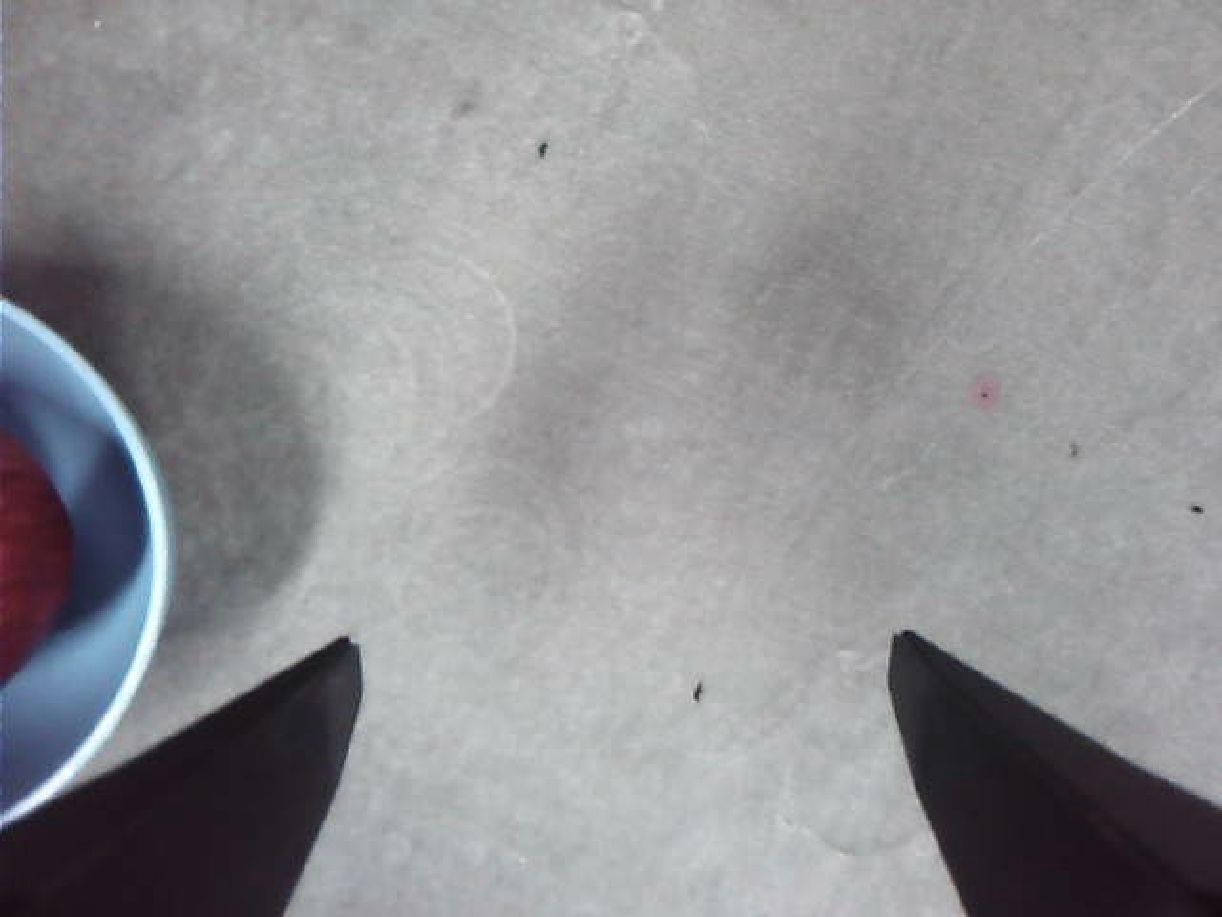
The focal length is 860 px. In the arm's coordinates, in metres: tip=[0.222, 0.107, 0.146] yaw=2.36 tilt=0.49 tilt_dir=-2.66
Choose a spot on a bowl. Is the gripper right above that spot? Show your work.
Bowl: pixel (115, 575)
Spot straight below the gripper: (554, 599)
Gap right in the image ~ -0.111 m
Gap up in the image ~ 0.007 m
Image right, in the arm's axes = (cos(yaw), sin(yaw)) = (cos(2.36), sin(2.36)) = (-0.710, 0.704)
Image up, in the arm's axes = (-sin(yaw), cos(yaw)) = (-0.704, -0.710)
Move = gap right * image right + gap up * image up = -0.111 * (-0.710, 0.704) + 0.007 * (-0.704, -0.710) = (0.074, -0.083) m
Goal = tip + move = (0.222, 0.107) + (0.074, -0.083) = (0.296, 0.024) m
Distance to move = sqrt(0.074**2 + (-0.083)**2) = 0.111 m
Lined up (within 0.02 m)? 0.111 >= 0.02, so no
